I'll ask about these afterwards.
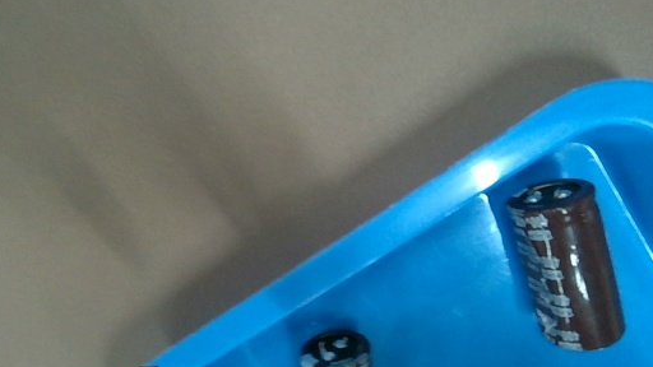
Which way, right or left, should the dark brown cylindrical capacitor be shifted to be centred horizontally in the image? left
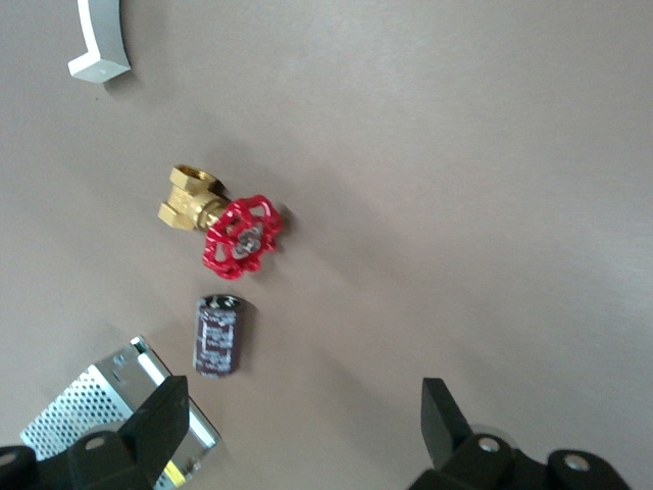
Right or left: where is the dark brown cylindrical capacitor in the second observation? left
